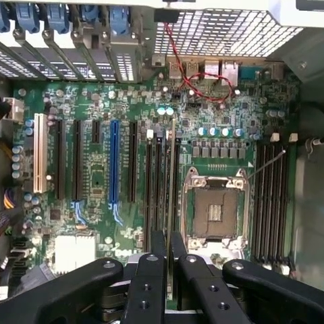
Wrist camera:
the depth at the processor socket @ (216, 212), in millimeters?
305 millimeters
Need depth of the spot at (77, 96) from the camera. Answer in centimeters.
28.9 centimeters
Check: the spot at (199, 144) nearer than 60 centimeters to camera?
Yes
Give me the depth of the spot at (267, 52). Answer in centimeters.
25.6 centimeters
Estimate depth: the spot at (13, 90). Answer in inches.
11.1 inches
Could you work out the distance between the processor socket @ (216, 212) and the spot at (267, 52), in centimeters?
17.2 centimeters
